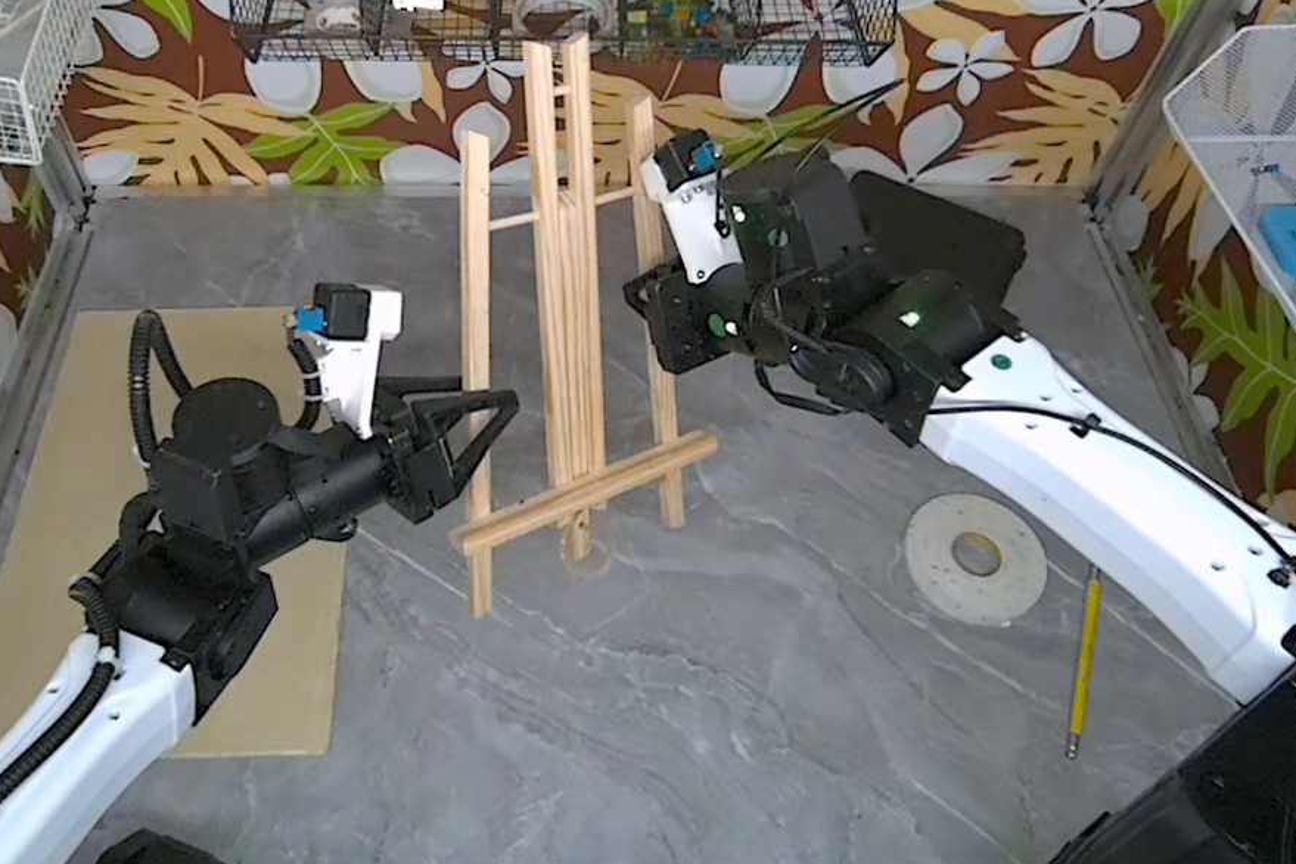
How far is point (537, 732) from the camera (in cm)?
86.0
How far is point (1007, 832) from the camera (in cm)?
81.7
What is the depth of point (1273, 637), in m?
0.44
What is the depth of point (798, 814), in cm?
82.5
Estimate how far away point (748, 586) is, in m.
0.94
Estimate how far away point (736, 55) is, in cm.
98.0
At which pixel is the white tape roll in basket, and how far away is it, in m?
(562, 6), 1.000 m
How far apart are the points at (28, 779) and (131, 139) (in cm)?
87.5
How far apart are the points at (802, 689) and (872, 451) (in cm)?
24.3
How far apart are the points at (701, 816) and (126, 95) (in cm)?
90.1
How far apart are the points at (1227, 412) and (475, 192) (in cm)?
83.9
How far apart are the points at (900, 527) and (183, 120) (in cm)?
85.3
